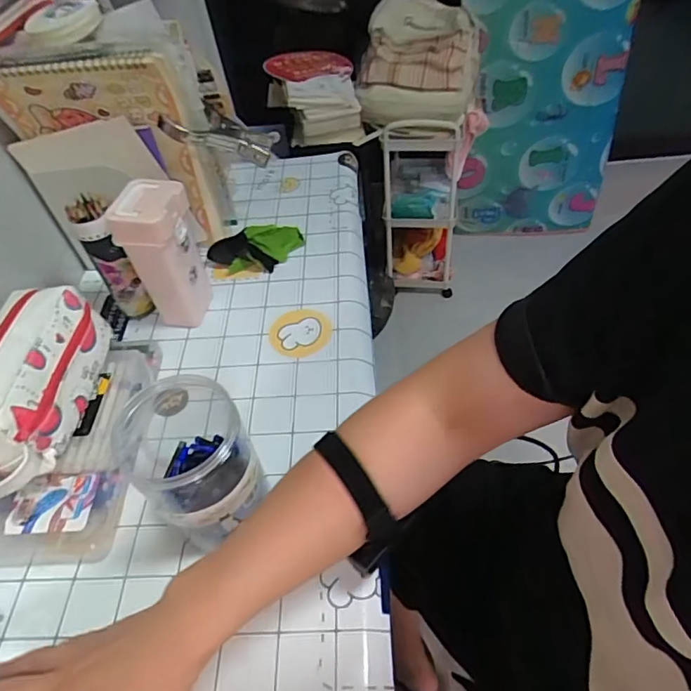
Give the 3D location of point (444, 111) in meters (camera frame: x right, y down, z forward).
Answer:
(0.255, -0.605, 1.350)

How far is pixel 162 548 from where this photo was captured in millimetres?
501

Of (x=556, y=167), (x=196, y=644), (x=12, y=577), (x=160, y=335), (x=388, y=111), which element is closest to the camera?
(x=196, y=644)

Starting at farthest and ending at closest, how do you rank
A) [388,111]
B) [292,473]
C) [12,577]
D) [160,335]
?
[388,111], [160,335], [12,577], [292,473]

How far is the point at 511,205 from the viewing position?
1924 mm

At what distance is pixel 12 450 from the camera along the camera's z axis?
1.528 feet

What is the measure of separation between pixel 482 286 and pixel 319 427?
4.842ft

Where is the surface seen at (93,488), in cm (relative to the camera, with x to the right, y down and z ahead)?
(-24.9, 14.1, 51.5)

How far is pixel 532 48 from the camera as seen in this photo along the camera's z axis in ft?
5.23

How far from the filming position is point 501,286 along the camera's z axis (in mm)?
1940

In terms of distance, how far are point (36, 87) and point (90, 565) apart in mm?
501

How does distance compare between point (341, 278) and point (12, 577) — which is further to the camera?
point (341, 278)

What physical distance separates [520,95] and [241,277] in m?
1.33

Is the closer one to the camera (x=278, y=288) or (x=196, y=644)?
(x=196, y=644)

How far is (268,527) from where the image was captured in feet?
1.22

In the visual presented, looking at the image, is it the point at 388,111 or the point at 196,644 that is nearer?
the point at 196,644

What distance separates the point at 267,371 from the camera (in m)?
0.63

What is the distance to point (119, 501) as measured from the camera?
1.712 ft

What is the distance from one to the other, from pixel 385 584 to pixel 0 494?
1.173 feet

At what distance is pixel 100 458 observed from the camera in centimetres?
52.0

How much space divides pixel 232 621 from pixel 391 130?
129.3 centimetres

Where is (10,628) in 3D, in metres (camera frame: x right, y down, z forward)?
(-0.298, 0.252, 0.463)

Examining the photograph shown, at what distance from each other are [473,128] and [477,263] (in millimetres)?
512
